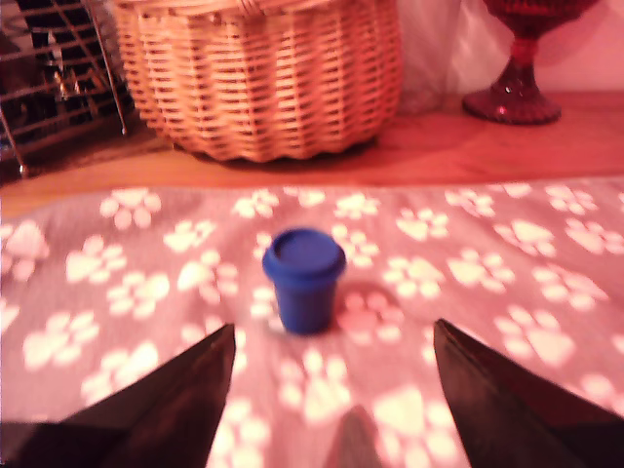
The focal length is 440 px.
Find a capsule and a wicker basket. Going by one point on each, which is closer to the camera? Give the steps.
Capsule: at (303, 279), depth ≈ 17.8 cm
Wicker basket: at (261, 74), depth ≈ 28.8 cm
Depths: 17.8 < 28.8
Closer: capsule
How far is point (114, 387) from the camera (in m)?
0.181
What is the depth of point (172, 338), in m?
0.199
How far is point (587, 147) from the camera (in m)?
0.369
